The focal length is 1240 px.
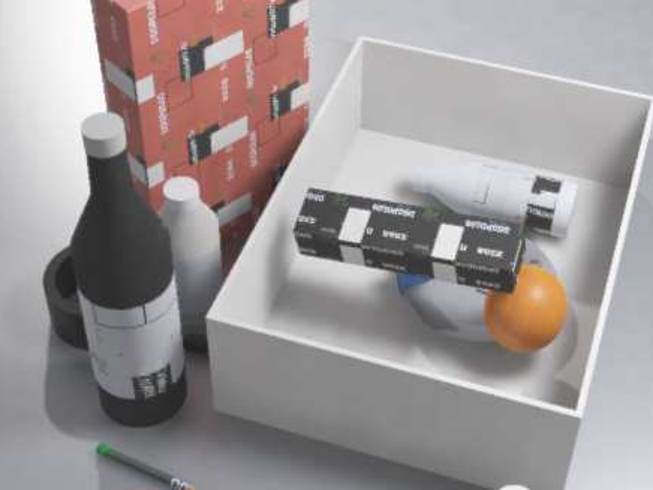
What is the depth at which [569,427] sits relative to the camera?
3.047 feet

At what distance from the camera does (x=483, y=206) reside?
119.8 cm

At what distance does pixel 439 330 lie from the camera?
3.623ft

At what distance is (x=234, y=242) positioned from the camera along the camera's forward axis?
1.212 meters

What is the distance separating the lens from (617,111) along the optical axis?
120.3cm

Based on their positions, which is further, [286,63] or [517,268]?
[286,63]

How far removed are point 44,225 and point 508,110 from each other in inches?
18.79

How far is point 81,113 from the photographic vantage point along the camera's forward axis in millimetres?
1349

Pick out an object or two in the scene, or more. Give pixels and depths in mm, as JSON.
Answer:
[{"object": "bottle", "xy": [192, 249], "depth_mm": 1067}, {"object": "pencil", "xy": [146, 469], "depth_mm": 1016}]

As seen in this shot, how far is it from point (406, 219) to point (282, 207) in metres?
0.119

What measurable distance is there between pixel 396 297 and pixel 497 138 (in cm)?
22.7

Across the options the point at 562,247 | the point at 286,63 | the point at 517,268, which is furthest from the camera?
the point at 562,247

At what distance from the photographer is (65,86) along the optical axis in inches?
54.42

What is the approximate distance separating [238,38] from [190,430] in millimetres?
336

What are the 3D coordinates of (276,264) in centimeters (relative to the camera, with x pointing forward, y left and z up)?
(113.1, 4.6, -1.8)

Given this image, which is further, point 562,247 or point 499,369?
point 562,247

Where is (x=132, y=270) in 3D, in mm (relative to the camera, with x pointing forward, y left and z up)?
(924, 144, -19)

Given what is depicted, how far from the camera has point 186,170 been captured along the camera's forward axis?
1107 millimetres
